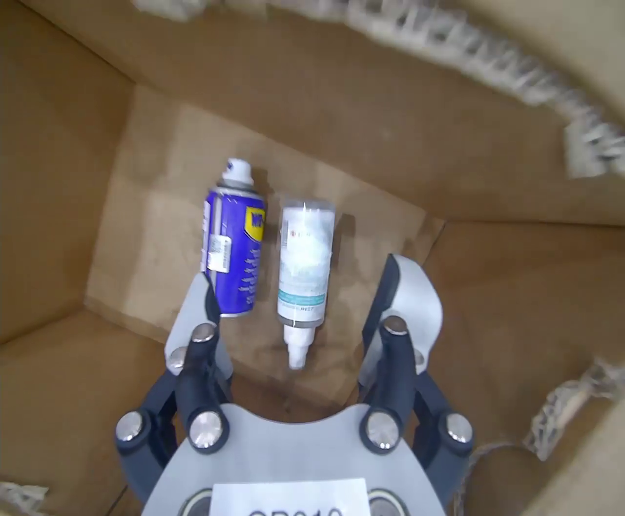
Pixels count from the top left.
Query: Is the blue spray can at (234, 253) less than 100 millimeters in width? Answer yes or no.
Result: Yes
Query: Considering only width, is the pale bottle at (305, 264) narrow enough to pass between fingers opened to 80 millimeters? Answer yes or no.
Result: Yes
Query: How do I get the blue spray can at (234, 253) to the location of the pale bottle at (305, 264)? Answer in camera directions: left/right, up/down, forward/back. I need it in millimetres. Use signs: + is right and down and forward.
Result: (53, 8, -7)
